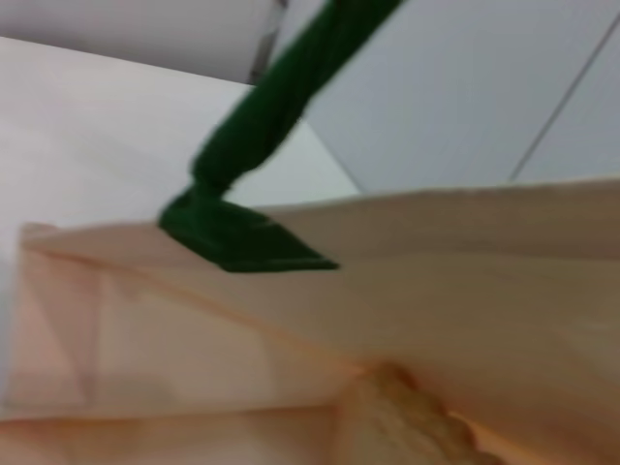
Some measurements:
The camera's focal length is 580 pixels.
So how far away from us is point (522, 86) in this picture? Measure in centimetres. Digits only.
38.9
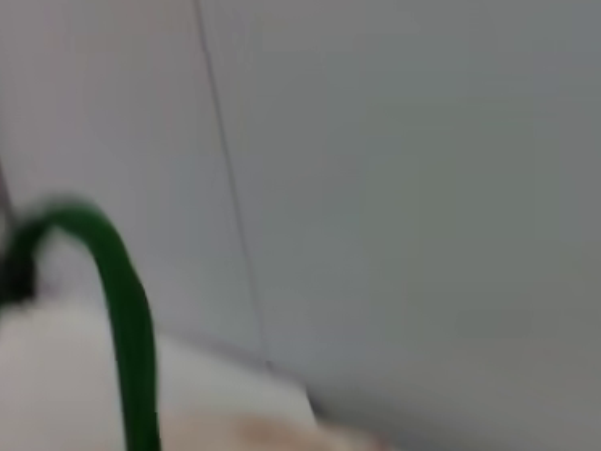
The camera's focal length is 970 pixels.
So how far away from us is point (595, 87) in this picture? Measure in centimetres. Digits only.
38.0
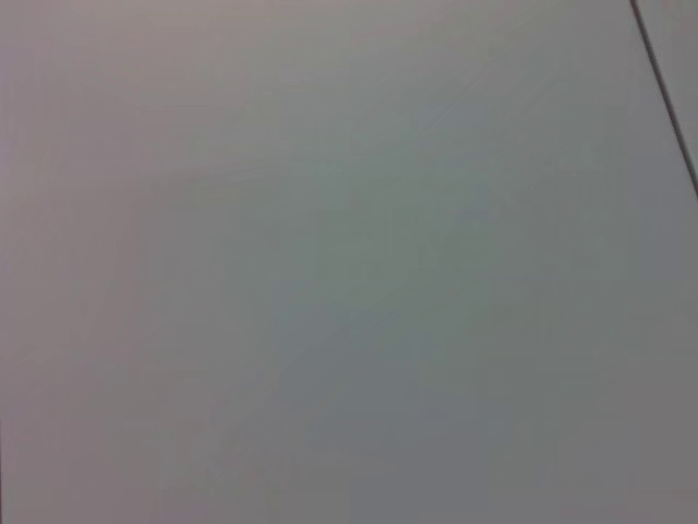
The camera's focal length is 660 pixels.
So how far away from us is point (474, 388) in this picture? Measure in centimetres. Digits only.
32.0
